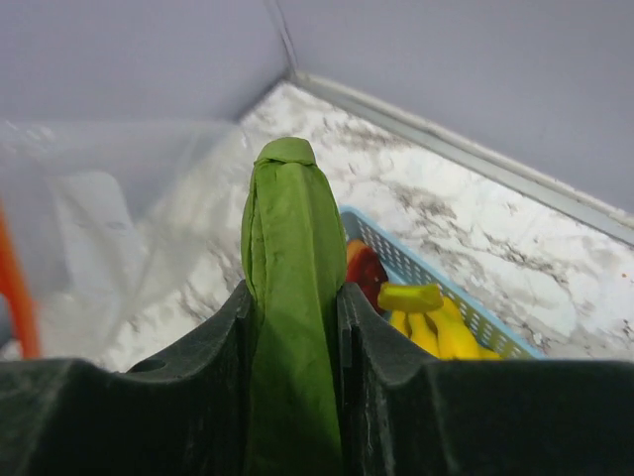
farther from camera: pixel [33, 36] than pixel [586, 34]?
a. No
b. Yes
b
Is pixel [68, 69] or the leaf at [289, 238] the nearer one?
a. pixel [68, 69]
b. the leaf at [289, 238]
b
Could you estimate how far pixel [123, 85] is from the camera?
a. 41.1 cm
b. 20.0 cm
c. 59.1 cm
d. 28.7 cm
c
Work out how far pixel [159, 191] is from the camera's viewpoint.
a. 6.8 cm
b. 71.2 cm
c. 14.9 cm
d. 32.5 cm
b
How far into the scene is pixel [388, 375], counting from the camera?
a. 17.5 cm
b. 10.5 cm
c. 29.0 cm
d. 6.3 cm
d
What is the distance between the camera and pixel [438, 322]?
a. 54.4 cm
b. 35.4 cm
b
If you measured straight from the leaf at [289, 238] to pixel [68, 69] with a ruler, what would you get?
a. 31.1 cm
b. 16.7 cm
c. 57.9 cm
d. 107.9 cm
c
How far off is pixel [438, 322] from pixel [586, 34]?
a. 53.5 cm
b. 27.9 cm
b
